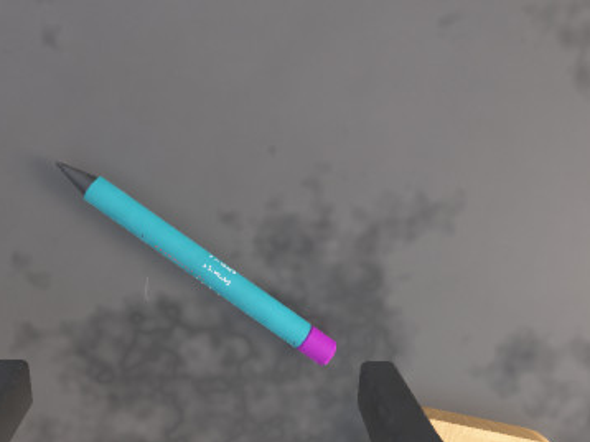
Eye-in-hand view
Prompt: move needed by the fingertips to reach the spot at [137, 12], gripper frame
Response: left: 3.0 centimetres / up: 10.3 centimetres / forward: 11.3 centimetres

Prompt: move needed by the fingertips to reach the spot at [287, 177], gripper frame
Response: right: 3.4 centimetres / up: 3.6 centimetres / forward: 9.8 centimetres

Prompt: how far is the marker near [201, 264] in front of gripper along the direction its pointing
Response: 8.2 centimetres

